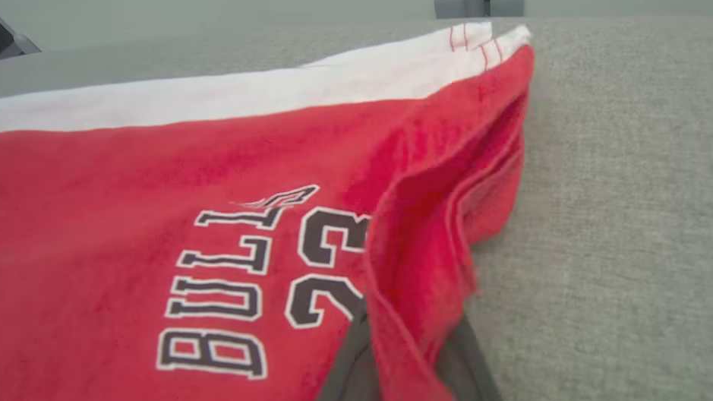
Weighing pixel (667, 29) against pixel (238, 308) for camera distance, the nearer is pixel (238, 308).
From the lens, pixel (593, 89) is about 12.5 cm away.
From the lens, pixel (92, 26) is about 79.1 cm away.
